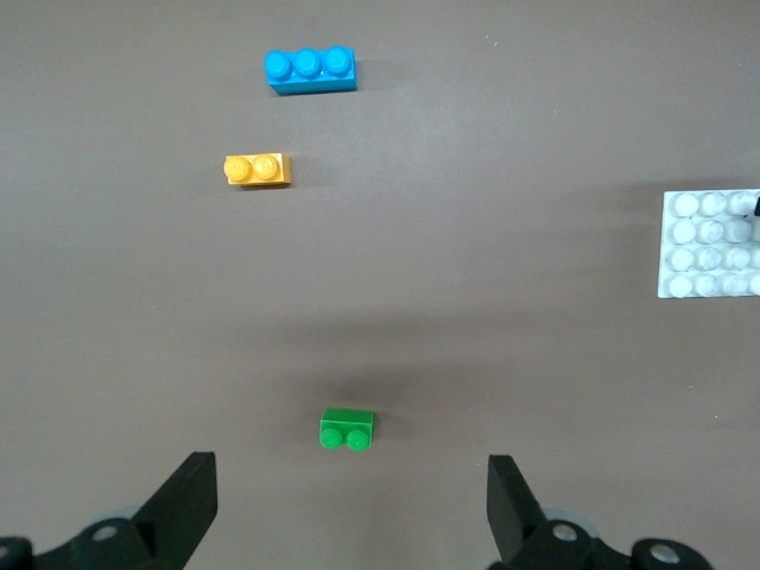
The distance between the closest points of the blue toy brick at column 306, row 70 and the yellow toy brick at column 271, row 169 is 6.7 centimeters.
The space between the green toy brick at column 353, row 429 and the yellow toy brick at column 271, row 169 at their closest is 27.9 centimeters.
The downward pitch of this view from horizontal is 81°.
